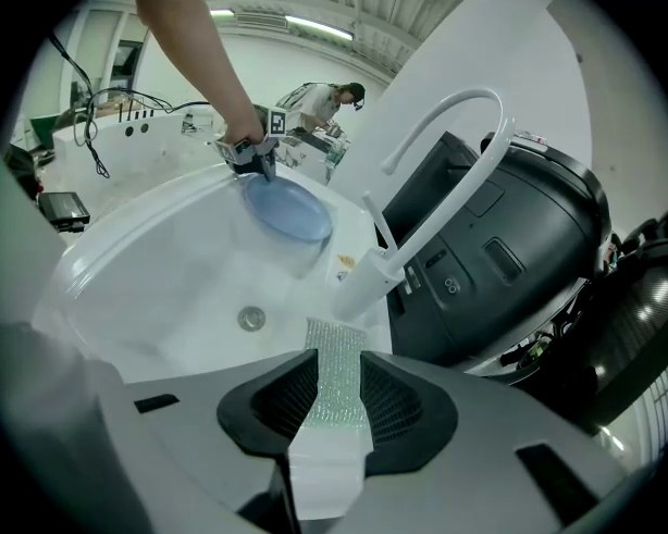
<question>Checking: how far is the spot at pixel (441, 255) from my camera right now? Roughly is fine.</question>
<answer>The spot at pixel (441, 255) sits about 49 cm away.</answer>
<question>What is the depth value of the spot at pixel (271, 264)? Roughly is fine.</question>
<answer>The camera is 42 cm from the spot at pixel (271, 264).</answer>
<question>What's the camera's distance to the spot at pixel (355, 302)? Roughly is fine.</question>
<answer>Approximately 21 cm.</answer>
<question>Which object, the scrubber at (337, 371) or the spot at pixel (380, 339), has more distance to the camera?</question>
<answer>The spot at pixel (380, 339) lies farther out.</answer>
<question>How far does the camera sit from the spot at pixel (224, 357)? Roughly is fine.</question>
<answer>About 26 cm from the camera.</answer>
<question>At what distance from the camera does the spot at pixel (430, 253) appear? Roughly is fine.</question>
<answer>Depth: 53 cm.</answer>
<question>How far away from the viewer does the spot at pixel (427, 197) sit? Roughly is fine.</question>
<answer>Roughly 76 cm from the viewpoint.</answer>
